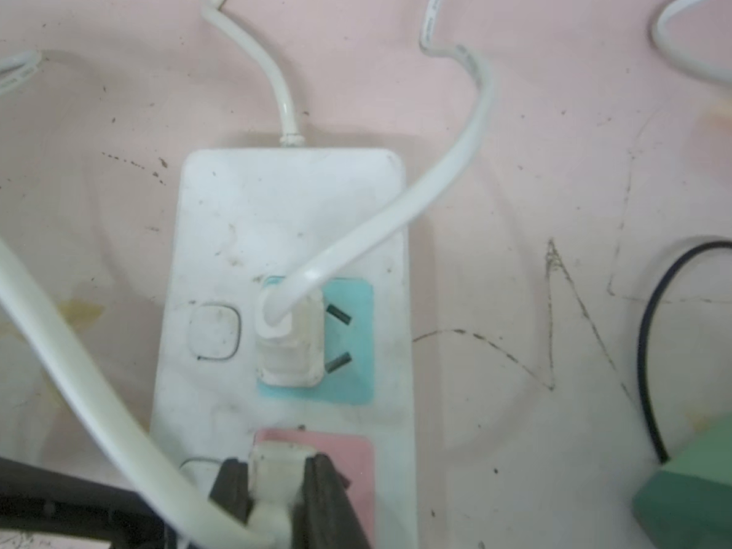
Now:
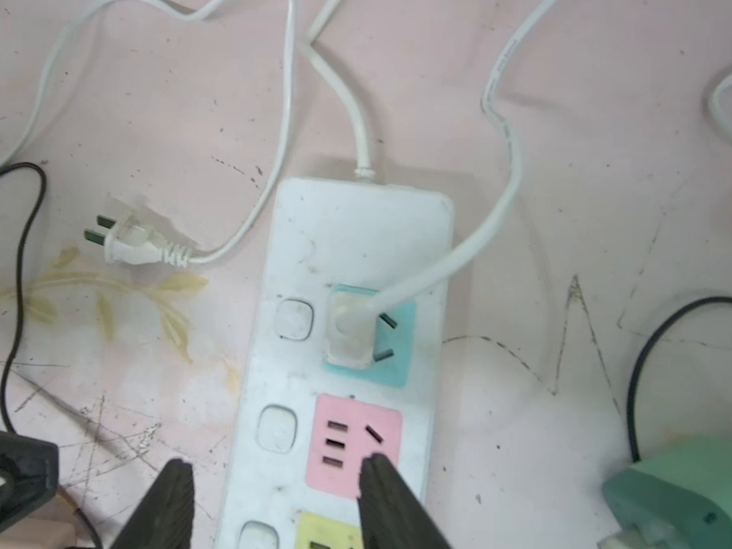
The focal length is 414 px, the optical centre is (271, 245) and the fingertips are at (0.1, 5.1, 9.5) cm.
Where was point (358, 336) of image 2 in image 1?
[300, 334]
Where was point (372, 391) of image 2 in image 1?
[328, 415]
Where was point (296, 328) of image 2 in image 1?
[218, 343]
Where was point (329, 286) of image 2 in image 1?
[258, 281]
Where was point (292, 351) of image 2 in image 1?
[215, 375]
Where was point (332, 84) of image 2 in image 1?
[245, 47]
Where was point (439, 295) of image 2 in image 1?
[399, 273]
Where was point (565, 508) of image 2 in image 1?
[593, 543]
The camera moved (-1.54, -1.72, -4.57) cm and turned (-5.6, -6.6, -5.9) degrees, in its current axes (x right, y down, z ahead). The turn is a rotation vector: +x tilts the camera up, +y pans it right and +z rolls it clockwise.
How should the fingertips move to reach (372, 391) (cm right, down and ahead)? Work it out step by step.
In image 1: (328, 415)
Lens distortion: small, but non-square pixels can throw off triangulation
Depth by eye ≈ 17.3 cm
Right of the camera ≈ 4.2 cm
Down from the camera ≈ 5.7 cm
Offset = (right, down, depth) - fingertips = (4.2, 5.7, 17.3) - (0.1, 5.1, 9.5) = (4.1, 0.6, 7.8) cm
Between the fingers? no
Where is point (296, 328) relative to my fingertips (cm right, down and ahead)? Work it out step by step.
In image 1: (218, 343)
Lens distortion: small
With the camera's turn undone = (218, 343) rotated by (5.6, 6.6, 5.9) degrees = (259, 297)
Disparity in x = 259 - 296 = -37 px
Pixels from centre = 259 - 271 = -12 px
Depth = (focal length · move right - pixels from centre · move ahead) / disparity = (414 · (-1.54) - (-12) · (-4.57)) / (-37) = (-637.56 - 54.84) / (-37) = -692.4 / (-37) = 18.7 cm
Right of the camera ≈ 1.2 cm
Down from the camera ≈ 3.5 cm
Offset = (right, down, depth) - fingertips = (1.2, 3.5, 18.7) - (0.1, 5.1, 9.5) = (1.1, -1.6, 9.2) cm
Between the fingers? no
